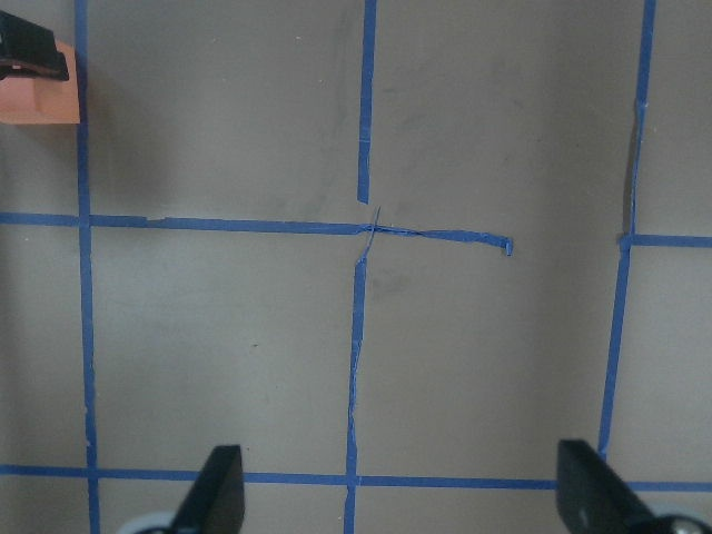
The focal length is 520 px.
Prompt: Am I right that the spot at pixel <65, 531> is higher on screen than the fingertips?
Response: No.

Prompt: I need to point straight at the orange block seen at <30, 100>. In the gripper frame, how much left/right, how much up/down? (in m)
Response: Go 0.258 meters left and 0.159 meters up.

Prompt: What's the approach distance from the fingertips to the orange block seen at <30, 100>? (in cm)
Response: The orange block seen at <30, 100>: 23.7 centimeters.

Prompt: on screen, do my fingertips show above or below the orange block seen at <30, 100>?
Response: The fingertips appear below the orange block seen at <30, 100> in the photo.

